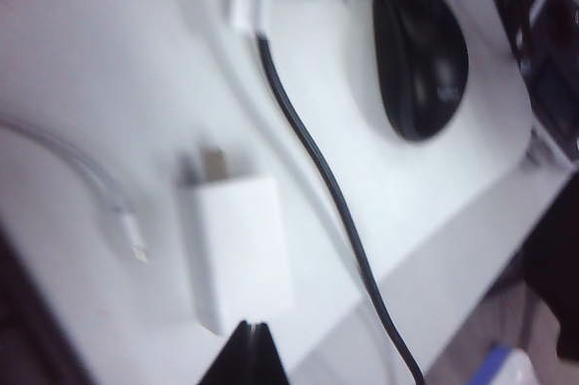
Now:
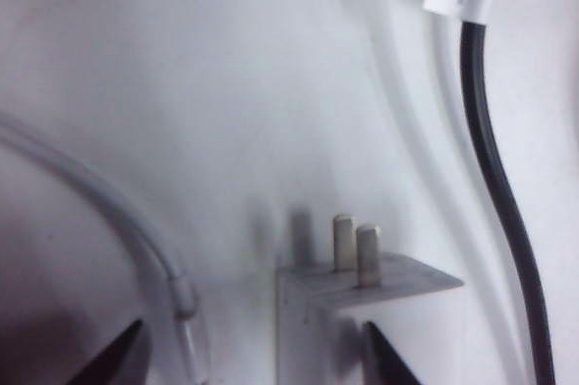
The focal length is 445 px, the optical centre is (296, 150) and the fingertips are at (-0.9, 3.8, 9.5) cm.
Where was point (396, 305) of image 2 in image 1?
[237, 186]
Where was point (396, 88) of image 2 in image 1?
[230, 76]
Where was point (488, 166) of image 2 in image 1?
[286, 111]
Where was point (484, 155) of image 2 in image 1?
[282, 105]
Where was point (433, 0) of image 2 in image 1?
[235, 22]
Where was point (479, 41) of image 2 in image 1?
[266, 43]
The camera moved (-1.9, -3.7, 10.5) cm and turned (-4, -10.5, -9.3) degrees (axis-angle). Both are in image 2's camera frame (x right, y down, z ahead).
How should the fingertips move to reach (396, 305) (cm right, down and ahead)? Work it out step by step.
Match in image 1: (237, 186)
Lens distortion: small
Without the rotation = (237, 186) rotated by (4, 10.5, 9.3) degrees = (316, 151)
Parallax in y = 151 - 305 = -154 px
Pixels from centre = 151 - 150 = 1 px
Depth = (focal length * move down - pixels from centre * move ahead) / parallax = (445 * (-3.7) - 1 * 10.5) / (-154) = (-1646.5 - 10.5) / (-154) = -1657 / (-154) = 10.8 cm
Right of the camera = (x - centre x) * depth / focal length = (396 - 296) * 10.8 / 445 = 2.4 cm
Down from the camera = (y - centre y) * depth / focal length = (305 - 150) * 10.8 / 445 = 3.8 cm
From the fingertips = (right, down, depth) - fingertips = (2.4, 3.8, 10.8) - (-0.9, 3.8, 9.5) = (3.3, 0.0, 1.3) cm
Would the fingertips close on that exact spot? maybe
